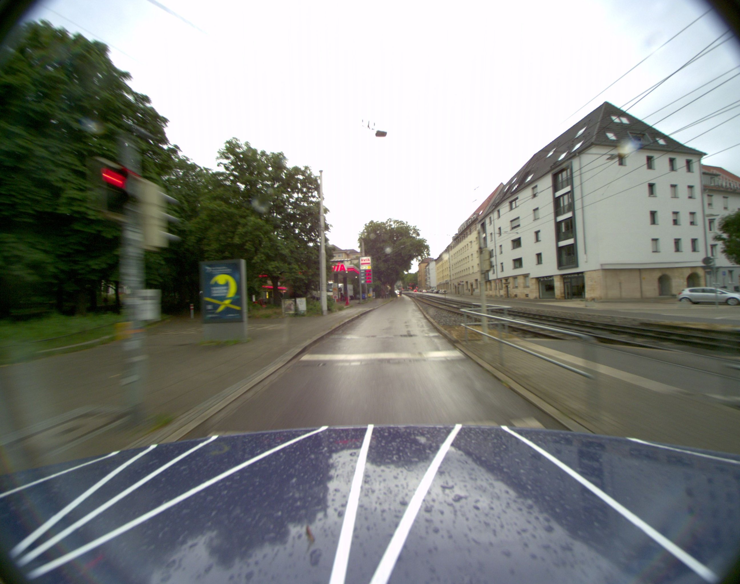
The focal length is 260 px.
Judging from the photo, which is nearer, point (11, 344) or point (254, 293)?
point (11, 344)

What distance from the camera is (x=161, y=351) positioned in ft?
25.5

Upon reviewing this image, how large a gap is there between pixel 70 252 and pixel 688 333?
2802 centimetres

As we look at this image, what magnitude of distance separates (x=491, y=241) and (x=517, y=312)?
33168 millimetres

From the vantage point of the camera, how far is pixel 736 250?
21.4 metres

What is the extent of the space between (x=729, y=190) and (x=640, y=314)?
33.7 meters

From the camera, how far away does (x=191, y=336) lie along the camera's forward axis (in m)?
10.3

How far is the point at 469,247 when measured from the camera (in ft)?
213

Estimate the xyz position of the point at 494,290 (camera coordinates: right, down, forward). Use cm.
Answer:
(2334, -87, 4950)

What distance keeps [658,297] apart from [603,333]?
3098cm

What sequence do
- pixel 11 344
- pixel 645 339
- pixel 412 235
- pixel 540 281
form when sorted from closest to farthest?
pixel 11 344
pixel 645 339
pixel 540 281
pixel 412 235

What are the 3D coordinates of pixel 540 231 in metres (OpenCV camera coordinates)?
(22.69, -8.58, 34.96)

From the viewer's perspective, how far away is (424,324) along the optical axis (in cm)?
1316

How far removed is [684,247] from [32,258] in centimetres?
5413

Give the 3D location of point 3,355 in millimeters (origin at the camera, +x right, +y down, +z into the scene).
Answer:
(-9350, 1540, 6611)

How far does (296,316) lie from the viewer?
1688cm

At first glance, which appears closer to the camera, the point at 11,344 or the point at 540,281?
the point at 11,344

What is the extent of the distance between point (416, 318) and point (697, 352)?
11.2 meters

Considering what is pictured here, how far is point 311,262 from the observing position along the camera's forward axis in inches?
833

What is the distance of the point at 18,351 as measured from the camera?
679 cm

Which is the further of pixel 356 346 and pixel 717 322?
pixel 717 322

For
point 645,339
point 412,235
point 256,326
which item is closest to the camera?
point 645,339

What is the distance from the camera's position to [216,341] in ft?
26.5
